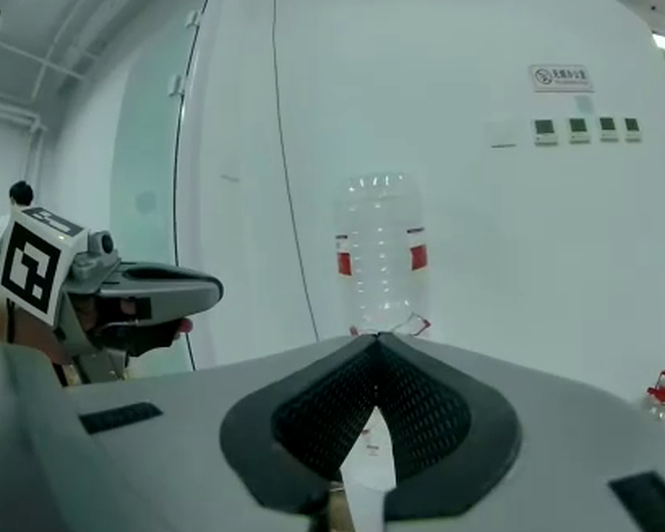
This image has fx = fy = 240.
the bottle at column 378, row 247 z-depth ... 56.5 cm.
pixel column 330, row 114 vs pixel column 563, row 239 closest ... Pixel column 563, row 239.
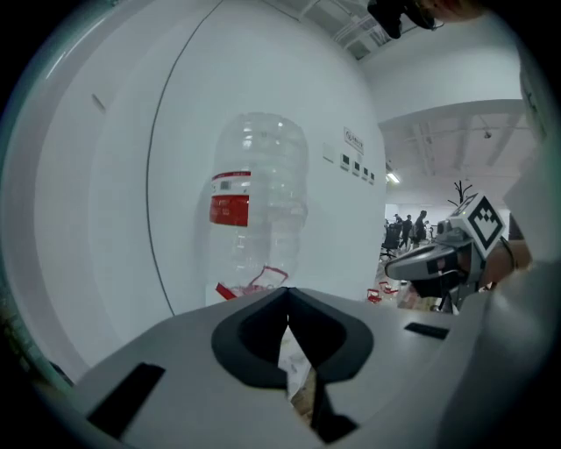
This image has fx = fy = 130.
the bottle at column 259, row 202 z-depth ... 23.9 cm.
pixel column 168, row 174 vs pixel column 380, row 135 closest ... Pixel column 168, row 174.
